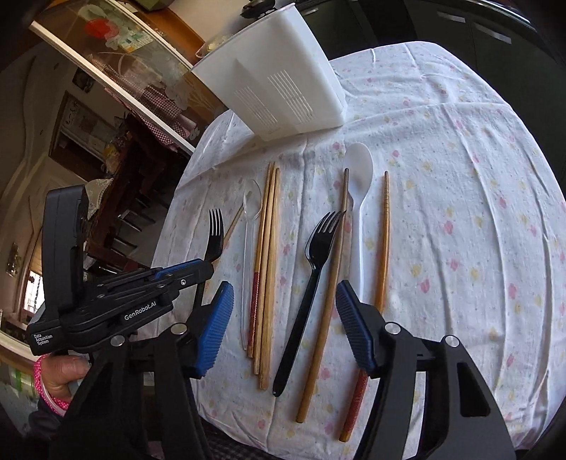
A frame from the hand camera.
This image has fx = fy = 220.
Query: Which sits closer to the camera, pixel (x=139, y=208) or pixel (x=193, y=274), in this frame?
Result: Pixel (x=193, y=274)
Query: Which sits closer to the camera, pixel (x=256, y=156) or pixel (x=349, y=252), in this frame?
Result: Pixel (x=349, y=252)
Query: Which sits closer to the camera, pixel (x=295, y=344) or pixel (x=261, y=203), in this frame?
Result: Pixel (x=295, y=344)
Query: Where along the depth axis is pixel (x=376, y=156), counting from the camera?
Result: 19.1 cm
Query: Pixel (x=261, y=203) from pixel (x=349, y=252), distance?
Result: 12.4 cm
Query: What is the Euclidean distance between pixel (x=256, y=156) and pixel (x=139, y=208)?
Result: 319.7 cm
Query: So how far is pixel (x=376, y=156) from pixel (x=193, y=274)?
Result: 20.5 cm
